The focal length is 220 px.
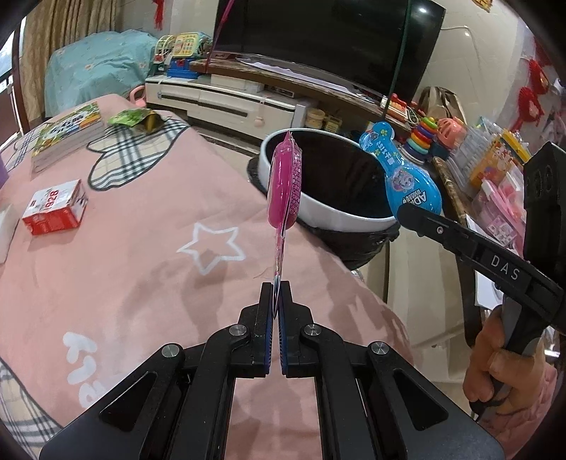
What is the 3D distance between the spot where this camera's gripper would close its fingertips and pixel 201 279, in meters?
0.07

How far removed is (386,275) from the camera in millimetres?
742

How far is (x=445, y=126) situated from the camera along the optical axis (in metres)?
0.67

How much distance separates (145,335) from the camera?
0.13 m

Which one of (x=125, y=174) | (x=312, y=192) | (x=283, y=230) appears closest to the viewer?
(x=283, y=230)

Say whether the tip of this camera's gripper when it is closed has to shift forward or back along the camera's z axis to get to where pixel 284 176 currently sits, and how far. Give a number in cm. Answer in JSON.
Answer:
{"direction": "back", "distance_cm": 2.7}

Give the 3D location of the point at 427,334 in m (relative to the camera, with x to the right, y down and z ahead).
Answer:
(0.428, 0.281, 0.441)

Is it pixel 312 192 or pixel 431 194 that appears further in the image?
pixel 312 192

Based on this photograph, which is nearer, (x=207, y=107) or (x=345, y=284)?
(x=345, y=284)

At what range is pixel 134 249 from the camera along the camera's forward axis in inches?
6.58

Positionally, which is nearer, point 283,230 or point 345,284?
point 283,230

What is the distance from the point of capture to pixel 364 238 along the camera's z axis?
206 millimetres

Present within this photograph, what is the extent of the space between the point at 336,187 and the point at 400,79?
879 millimetres

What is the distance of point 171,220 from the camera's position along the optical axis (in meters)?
0.19

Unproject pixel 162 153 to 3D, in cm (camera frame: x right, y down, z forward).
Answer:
(-14.9, -10.7, 25.6)

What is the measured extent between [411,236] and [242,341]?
2.906 ft

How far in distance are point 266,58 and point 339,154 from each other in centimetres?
105.9

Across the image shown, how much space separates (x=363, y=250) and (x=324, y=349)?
167mm

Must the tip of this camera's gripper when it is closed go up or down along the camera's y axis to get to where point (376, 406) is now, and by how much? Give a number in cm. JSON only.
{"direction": "down", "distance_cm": 2.0}

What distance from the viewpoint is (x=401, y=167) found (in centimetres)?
14.6

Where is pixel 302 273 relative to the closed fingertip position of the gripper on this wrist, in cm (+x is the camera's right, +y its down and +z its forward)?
(2.6, 0.0, 5.4)

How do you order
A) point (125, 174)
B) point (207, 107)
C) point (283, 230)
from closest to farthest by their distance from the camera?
point (283, 230) < point (125, 174) < point (207, 107)

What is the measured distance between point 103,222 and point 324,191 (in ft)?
1.12

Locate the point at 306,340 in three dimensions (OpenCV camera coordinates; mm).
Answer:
(13, 40, 73)

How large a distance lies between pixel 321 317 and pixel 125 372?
6.24 inches

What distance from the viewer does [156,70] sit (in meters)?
1.10

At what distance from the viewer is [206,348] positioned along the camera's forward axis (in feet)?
0.22
